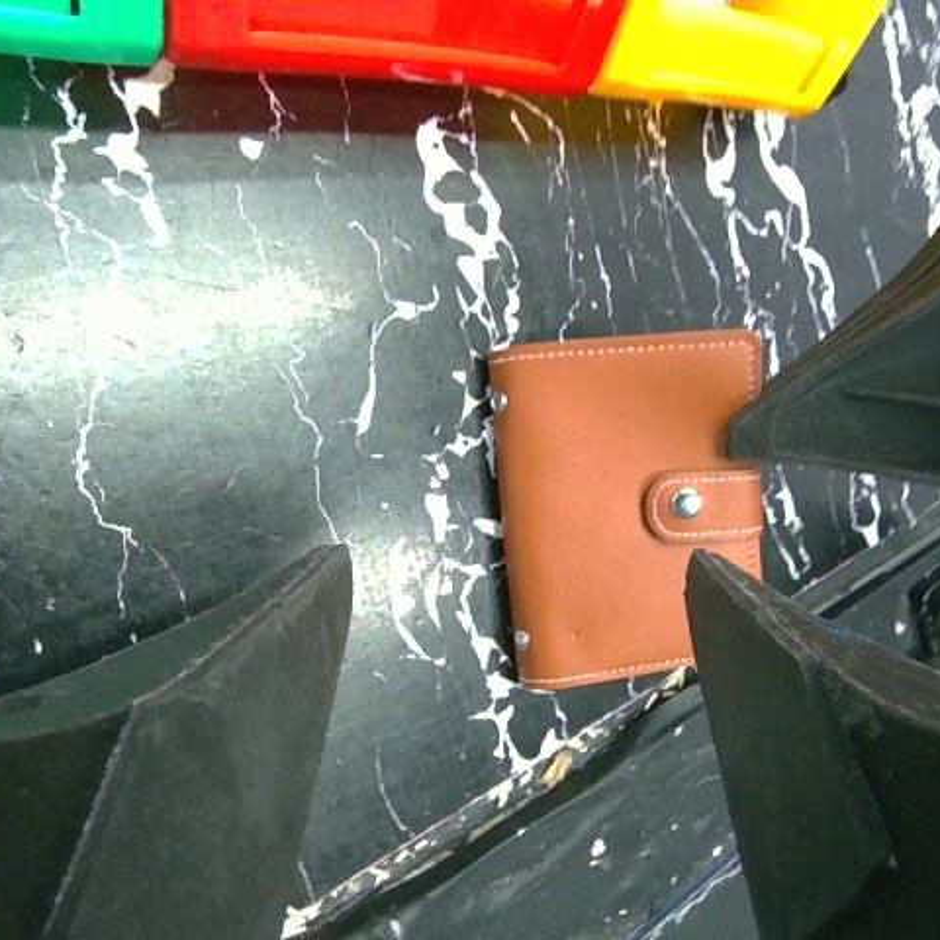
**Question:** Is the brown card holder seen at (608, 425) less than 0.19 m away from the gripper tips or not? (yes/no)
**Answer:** Yes

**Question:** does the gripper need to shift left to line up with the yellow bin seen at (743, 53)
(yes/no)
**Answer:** No

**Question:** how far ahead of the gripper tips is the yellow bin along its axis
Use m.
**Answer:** 0.187 m

